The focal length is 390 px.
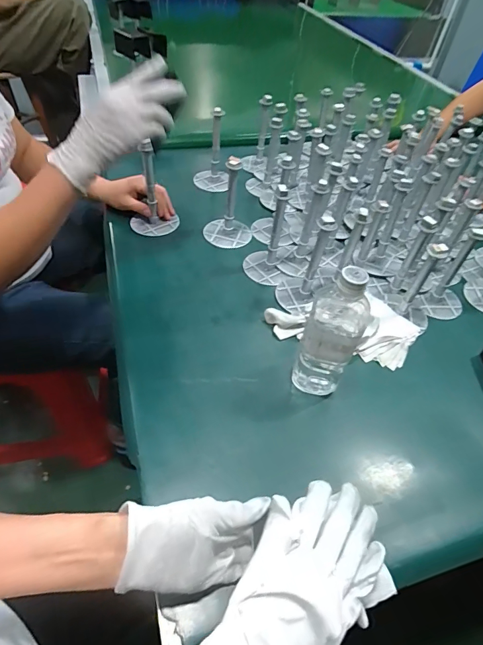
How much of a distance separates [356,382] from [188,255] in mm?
378

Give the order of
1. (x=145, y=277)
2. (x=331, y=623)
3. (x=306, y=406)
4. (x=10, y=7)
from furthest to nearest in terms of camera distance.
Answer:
(x=10, y=7) > (x=145, y=277) > (x=306, y=406) > (x=331, y=623)

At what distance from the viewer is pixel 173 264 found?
0.711 metres

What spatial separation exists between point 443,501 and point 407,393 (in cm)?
14.9

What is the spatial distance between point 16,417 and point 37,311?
0.733m

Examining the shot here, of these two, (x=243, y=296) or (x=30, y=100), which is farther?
(x=30, y=100)

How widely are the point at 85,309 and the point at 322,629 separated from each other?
607 mm

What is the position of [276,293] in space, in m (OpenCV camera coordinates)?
(0.061, -0.050, 0.671)

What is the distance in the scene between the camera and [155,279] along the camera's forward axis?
691mm

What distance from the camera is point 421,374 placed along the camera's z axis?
58.9 centimetres

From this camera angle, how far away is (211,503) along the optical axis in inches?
14.48

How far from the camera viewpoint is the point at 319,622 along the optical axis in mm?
306

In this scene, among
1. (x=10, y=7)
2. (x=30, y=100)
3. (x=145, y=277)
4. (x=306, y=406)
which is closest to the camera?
(x=306, y=406)

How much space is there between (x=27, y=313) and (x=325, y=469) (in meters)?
0.578

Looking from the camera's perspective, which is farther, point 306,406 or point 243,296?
point 243,296

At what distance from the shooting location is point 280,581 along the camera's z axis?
0.319 m

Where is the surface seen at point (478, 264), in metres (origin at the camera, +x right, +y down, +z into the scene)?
(0.481, -0.118, 0.789)

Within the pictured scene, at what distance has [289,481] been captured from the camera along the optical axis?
461 mm

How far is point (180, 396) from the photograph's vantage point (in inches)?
21.10

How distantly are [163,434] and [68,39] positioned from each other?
1843 mm

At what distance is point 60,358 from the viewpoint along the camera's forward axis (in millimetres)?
731

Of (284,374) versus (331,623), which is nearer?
(331,623)

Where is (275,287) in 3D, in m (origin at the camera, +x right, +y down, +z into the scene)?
(0.060, -0.062, 0.684)
